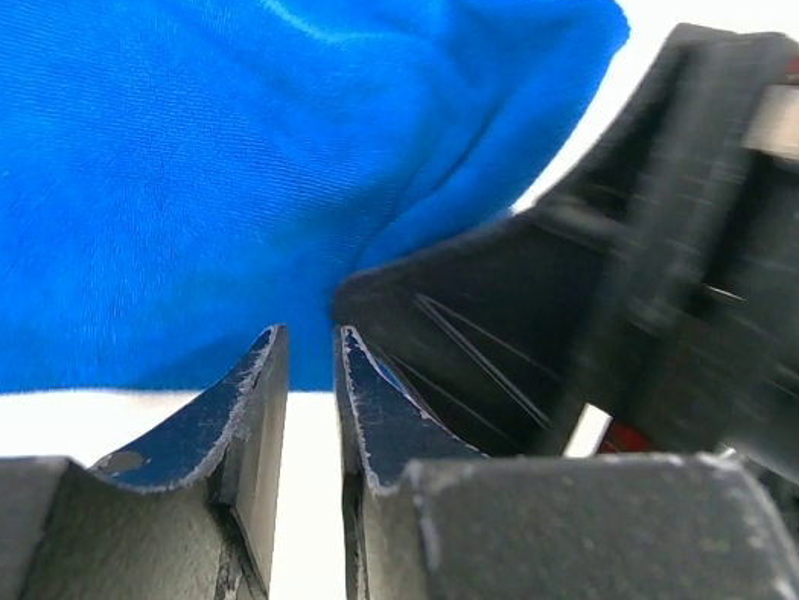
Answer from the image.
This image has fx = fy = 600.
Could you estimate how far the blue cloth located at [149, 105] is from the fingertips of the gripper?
about 79 millimetres
